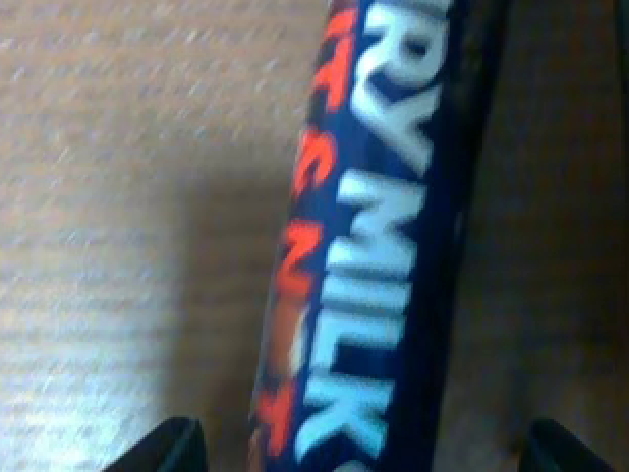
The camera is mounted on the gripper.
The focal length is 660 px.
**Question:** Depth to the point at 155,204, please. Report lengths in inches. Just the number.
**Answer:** 4.0

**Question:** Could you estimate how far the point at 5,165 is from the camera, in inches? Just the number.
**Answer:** 4.1

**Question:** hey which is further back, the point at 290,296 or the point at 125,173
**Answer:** point at 125,173

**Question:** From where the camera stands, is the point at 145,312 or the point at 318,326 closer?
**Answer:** point at 318,326

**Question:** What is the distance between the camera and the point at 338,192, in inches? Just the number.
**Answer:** 2.9

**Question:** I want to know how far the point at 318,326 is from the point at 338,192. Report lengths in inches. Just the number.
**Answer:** 0.6

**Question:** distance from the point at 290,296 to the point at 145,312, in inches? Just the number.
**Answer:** 1.4

